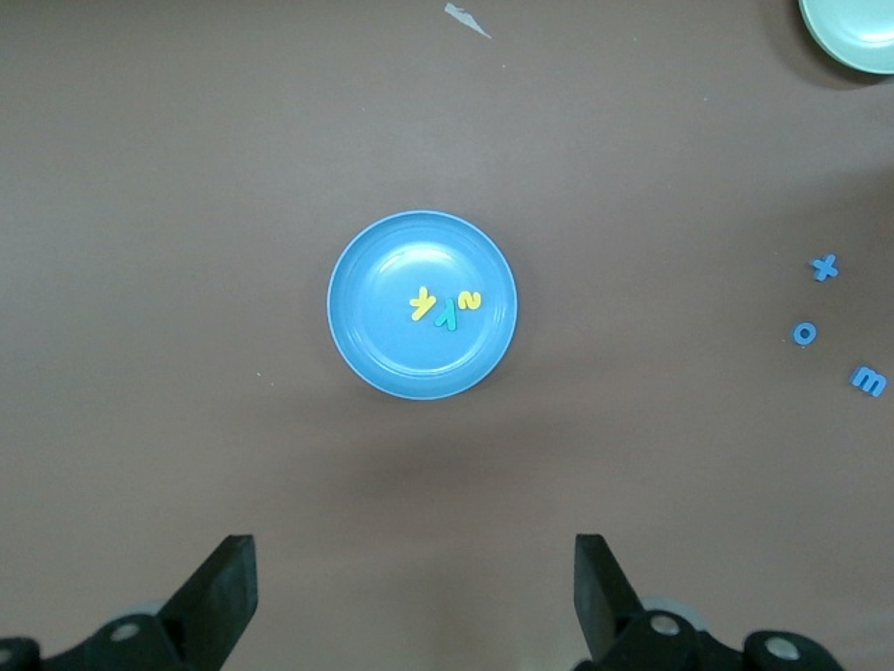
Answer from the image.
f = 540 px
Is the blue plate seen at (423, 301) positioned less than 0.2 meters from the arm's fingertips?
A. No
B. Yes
A
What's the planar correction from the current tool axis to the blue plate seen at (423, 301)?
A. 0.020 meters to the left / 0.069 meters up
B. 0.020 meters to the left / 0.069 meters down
A
